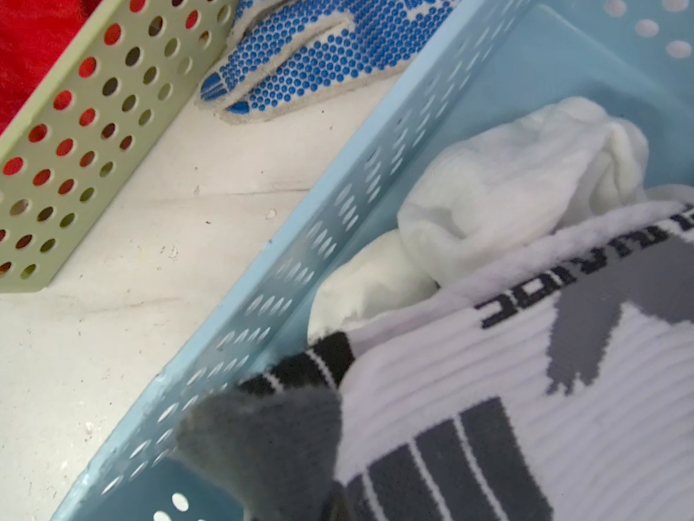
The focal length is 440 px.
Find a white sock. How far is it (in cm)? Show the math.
Location: (546, 170)
Edges: (402, 236), (640, 130)
Apparent size = sqrt((640 - 402)^2 + (236 - 130)^2) = 261 px
Real size ≈ 9.3 cm
Depth = focal length * real size / apparent size = 440 * 9.3 / 261 = 15.7 cm
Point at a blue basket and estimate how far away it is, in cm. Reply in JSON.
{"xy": [672, 51], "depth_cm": 18.0}
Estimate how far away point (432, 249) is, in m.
0.16
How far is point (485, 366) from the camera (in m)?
0.12
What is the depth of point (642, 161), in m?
0.17
